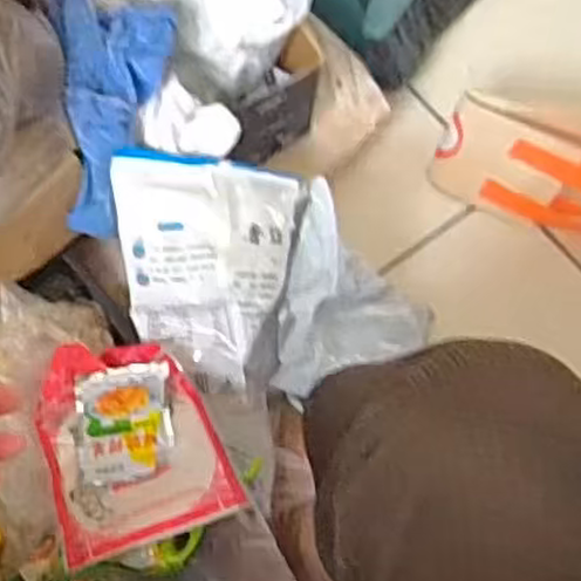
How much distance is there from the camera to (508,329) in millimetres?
1044

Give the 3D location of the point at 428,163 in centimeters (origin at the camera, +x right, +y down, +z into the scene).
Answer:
(15.5, -14.4, 102.3)

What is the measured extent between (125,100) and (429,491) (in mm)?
488

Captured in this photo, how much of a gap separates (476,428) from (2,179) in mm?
497

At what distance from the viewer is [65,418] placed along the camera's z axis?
755 mm

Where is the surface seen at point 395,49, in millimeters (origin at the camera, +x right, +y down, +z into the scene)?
(113, -266, 1002)

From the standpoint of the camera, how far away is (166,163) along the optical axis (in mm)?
788

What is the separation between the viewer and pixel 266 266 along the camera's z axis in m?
0.772

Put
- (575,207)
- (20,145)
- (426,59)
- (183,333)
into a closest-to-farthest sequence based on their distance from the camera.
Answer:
1. (20,145)
2. (183,333)
3. (575,207)
4. (426,59)

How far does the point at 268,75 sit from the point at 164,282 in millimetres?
256

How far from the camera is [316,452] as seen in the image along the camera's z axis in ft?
2.177

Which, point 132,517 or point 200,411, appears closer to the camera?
point 132,517

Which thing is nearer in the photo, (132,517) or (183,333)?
(132,517)

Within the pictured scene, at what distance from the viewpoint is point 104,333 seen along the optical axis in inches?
33.36

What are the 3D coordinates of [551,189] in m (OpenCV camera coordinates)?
(0.280, -0.107, 0.980)

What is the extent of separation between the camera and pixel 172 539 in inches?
26.73

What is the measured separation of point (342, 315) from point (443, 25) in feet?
1.483

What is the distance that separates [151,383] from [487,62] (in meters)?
0.602

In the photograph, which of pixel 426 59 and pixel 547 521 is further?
pixel 426 59

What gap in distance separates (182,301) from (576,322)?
0.482m

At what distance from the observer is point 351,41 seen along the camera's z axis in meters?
1.028

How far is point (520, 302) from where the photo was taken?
1.037 m

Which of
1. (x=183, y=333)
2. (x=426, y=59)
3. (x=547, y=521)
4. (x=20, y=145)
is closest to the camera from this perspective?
(x=547, y=521)
